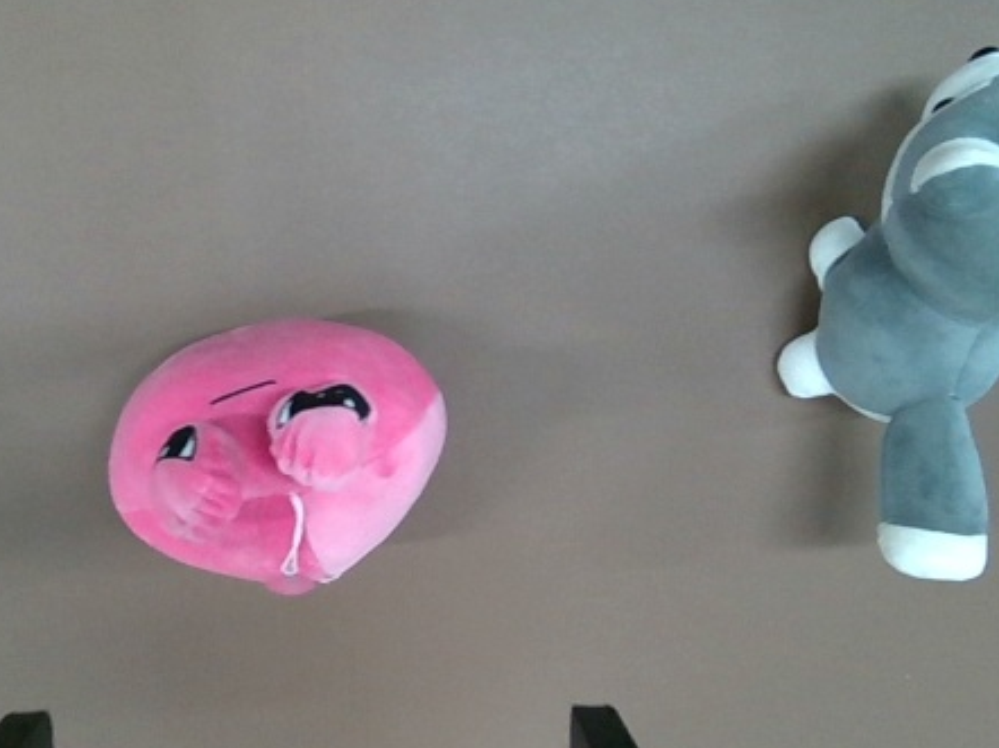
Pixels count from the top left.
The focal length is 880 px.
**The pink toy at column 276, row 453: how wide, in cm? Just the number.**
15.7

